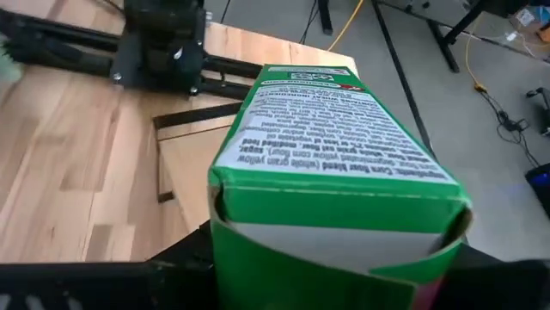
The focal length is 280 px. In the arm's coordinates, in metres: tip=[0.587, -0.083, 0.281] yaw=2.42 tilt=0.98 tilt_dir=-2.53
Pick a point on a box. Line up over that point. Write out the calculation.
Box: pixel (340, 214)
Where the gripper would land: (307, 203)
Gap right in the picture ≈ -0.020 m (as if seen from straight overhead; perspective puts the point's pixel right of the landing spot)
Gap up in the picture ≈ -0.027 m
Picture right, in the arm's axes = (cos(yaw), sin(yaw)) = (cos(2.42), sin(2.42)) = (-0.751, 0.661)
Picture up, in the arm's axes = (-sin(yaw), cos(yaw)) = (-0.661, -0.751)
Move = gap right × picture right + gap up × picture up = -0.020 × (-0.751, 0.661) + (-0.027) × (-0.661, -0.751) = (0.033, 0.007) m
New position = tip + move = (0.587, -0.083) + (0.033, 0.007) = (0.620, -0.076) m
Distance to move = √(0.033² + 0.007²) = 0.034 m
Lined up before moving (within 0.02 m)? 0.034 ≥ 0.02, so no
